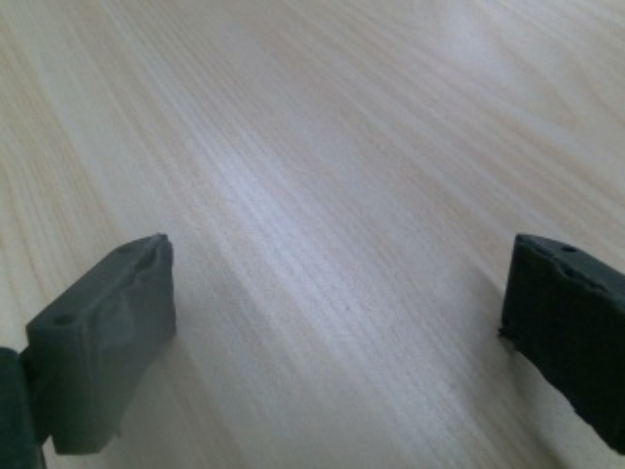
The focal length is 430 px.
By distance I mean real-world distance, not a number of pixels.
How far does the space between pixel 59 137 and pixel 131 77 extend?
32mm

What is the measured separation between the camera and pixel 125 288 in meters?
0.071

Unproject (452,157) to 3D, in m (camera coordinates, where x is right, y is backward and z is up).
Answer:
(0.041, -0.127, 0.023)

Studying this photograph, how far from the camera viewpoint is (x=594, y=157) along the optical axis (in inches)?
5.03

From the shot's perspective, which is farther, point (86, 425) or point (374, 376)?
point (374, 376)

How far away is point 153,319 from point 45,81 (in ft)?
0.358

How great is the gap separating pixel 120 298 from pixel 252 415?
0.137ft

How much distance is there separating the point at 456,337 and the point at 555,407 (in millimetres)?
25

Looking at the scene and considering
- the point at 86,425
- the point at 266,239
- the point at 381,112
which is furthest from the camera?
the point at 381,112

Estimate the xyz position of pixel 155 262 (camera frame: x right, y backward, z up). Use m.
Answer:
(-0.030, -0.081, -0.005)

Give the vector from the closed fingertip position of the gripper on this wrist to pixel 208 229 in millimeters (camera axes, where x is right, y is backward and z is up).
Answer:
(-34, -2, 8)

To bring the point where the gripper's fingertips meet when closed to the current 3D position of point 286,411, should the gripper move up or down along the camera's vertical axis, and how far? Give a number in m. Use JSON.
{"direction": "down", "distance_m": 0.032}

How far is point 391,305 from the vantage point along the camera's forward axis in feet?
0.344

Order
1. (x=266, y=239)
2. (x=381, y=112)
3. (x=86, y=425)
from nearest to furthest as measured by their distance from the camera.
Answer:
(x=86, y=425), (x=266, y=239), (x=381, y=112)

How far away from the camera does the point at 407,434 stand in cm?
9.1

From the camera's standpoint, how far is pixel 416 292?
4.20 inches

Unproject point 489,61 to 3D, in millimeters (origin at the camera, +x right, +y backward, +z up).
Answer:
(61, -147, 60)

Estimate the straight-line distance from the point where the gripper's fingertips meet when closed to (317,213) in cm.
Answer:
1.4

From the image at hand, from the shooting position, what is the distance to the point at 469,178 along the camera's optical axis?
124 millimetres

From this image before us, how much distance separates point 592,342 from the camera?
0.065 metres

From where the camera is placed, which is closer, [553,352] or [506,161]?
[553,352]

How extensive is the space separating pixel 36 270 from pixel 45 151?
0.040 m

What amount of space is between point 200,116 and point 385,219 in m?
0.067

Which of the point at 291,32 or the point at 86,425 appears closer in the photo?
the point at 86,425

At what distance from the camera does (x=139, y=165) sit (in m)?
0.124

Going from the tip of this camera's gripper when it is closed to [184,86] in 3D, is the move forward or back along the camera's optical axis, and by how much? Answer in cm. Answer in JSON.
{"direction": "forward", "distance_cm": 2.8}

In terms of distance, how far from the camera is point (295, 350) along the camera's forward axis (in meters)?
0.099
